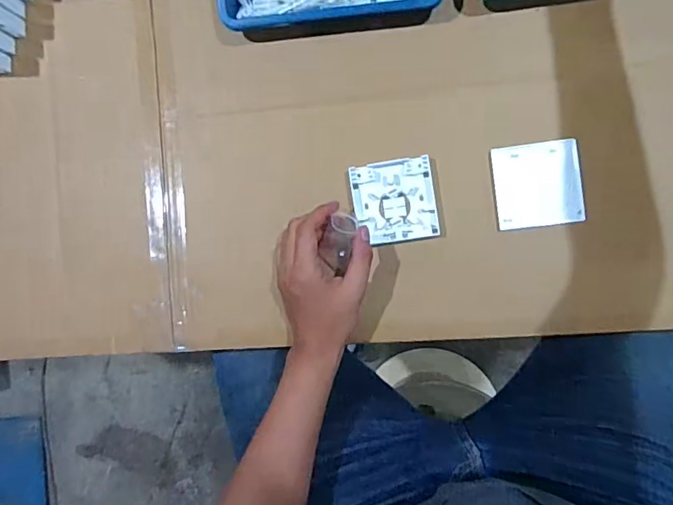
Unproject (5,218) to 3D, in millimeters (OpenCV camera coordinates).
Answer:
(-412, -42, 623)

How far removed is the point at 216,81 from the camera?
56.8cm

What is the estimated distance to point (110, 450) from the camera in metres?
1.383

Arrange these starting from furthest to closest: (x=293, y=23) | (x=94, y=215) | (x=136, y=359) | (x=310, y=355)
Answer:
(x=136, y=359)
(x=94, y=215)
(x=293, y=23)
(x=310, y=355)

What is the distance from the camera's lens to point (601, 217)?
529 mm

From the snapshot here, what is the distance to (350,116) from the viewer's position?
57.9 centimetres

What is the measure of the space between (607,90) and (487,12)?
0.491ft

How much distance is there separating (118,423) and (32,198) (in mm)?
957

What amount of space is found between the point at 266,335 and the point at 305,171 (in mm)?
199

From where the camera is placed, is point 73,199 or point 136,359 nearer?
point 73,199

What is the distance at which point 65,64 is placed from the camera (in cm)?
61.0

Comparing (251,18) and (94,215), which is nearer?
(251,18)

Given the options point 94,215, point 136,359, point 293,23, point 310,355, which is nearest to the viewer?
point 310,355

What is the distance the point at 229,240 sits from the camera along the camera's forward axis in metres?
0.590

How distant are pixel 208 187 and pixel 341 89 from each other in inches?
7.50

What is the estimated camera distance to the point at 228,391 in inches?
24.74

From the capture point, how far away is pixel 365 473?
0.504m

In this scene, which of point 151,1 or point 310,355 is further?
point 151,1

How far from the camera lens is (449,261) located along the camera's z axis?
0.603 m

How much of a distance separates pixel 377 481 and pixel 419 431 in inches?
2.59

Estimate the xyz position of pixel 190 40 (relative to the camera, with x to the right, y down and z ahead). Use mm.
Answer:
(-169, -244, 577)

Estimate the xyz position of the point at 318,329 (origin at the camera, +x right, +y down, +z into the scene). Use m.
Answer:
(-0.018, 0.076, 0.498)

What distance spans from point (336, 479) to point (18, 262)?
47.0 centimetres
